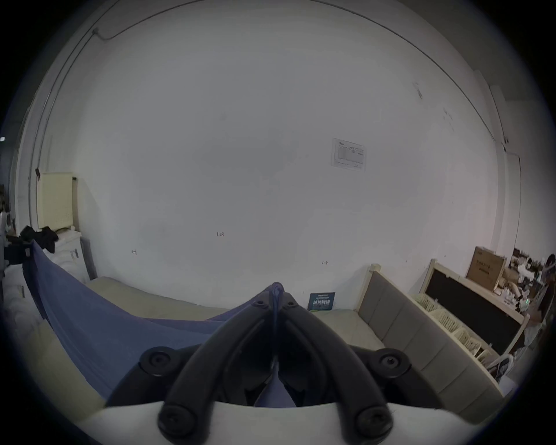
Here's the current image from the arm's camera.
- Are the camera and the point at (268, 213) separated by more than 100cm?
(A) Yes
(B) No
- (B) No
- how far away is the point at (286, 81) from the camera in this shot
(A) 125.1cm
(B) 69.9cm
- (B) 69.9cm
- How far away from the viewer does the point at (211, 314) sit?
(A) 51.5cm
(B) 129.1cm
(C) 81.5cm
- (C) 81.5cm
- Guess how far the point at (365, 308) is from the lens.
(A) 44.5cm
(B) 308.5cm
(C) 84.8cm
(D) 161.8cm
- (C) 84.8cm
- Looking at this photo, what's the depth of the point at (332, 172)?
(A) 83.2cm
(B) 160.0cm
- (A) 83.2cm
